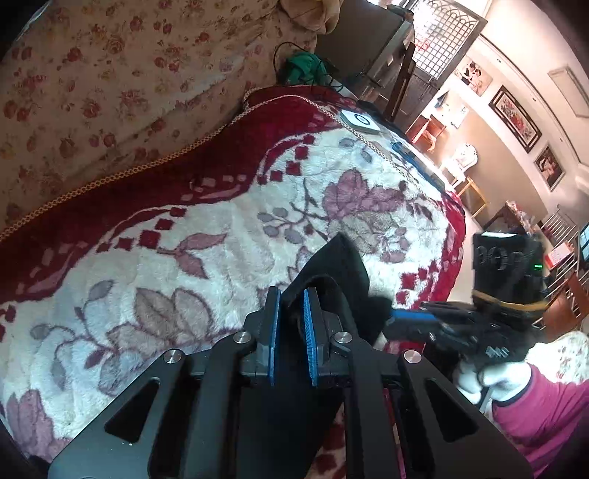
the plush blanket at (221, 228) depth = 0.269 m
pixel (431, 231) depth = 0.332 m
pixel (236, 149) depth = 0.373 m
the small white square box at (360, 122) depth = 0.431 m
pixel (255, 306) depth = 0.213 m
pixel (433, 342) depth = 0.125 m
